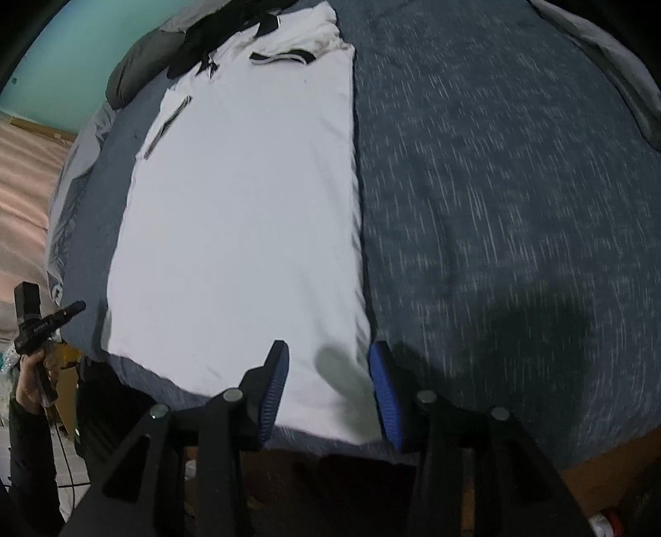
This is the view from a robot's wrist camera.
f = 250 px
What depth does the camera see the spot at pixel [410, 127] at in cm?
Approx. 18 centimeters

Tell me by how much the spot at pixel [116, 343] is farther from the camera than the spot at pixel [310, 74]. Report lengths in cm.
Approx. 7 centimeters

Checking: how far is the spot at pixel [197, 177] from my camera right now in cm?
Approx. 27 centimeters

How far is the spot at pixel [436, 300] from me, looking through this camera in cm?
Approx. 15 centimeters

Guess how far the spot at pixel [234, 307] is from the lens. Report lengths in cm.
Approx. 21 centimeters

What's the distance between the spot at pixel [310, 74] and the spot at pixel [487, 149] in cm?
Approx. 23 centimeters

